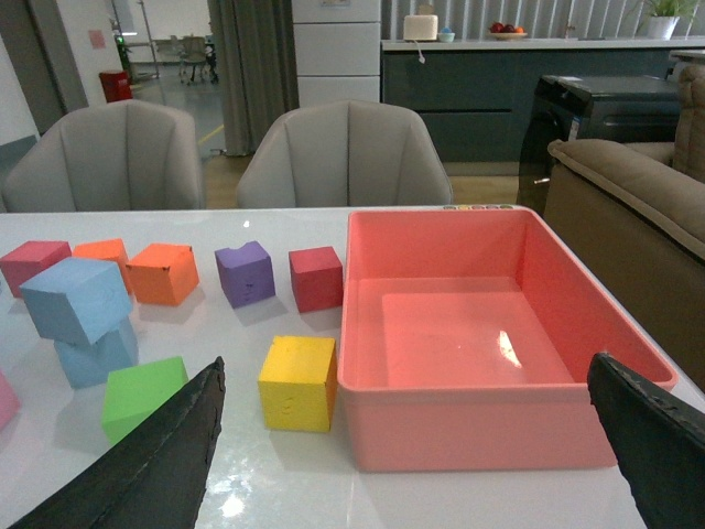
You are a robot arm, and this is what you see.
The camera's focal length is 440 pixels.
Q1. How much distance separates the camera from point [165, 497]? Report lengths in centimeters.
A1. 7.5cm

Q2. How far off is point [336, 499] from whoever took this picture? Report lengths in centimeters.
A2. 35.3cm

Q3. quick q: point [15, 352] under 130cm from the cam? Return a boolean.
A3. True

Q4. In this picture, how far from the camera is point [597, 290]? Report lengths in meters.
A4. 0.417m

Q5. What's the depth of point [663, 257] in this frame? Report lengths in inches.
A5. 41.8in

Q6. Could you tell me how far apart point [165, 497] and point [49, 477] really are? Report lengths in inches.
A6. 15.9in

